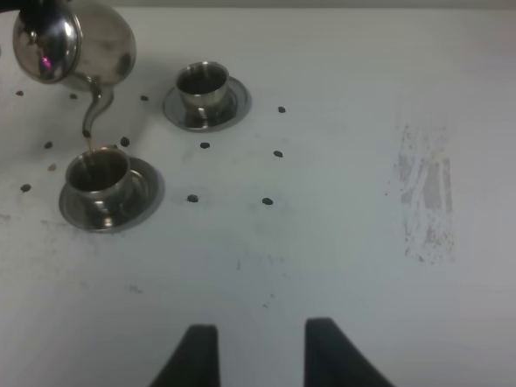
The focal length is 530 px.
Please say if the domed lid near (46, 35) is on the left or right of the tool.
Left.
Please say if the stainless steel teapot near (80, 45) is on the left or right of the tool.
Left.
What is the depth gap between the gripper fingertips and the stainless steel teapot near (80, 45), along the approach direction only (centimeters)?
32.1 centimeters.
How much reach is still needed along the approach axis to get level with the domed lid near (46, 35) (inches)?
12.6 inches.
